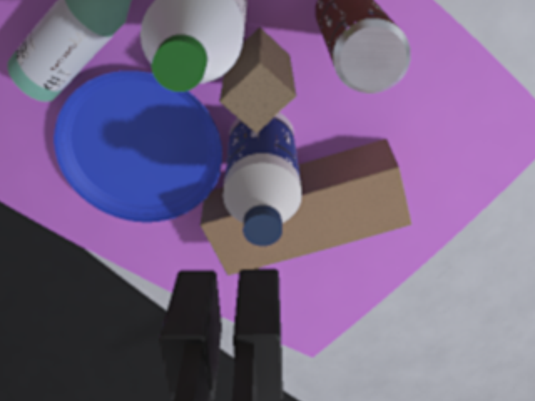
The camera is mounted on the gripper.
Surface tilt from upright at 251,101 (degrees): 90
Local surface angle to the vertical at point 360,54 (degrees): 90
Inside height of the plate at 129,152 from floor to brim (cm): 1.3
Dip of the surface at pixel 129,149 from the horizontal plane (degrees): 0
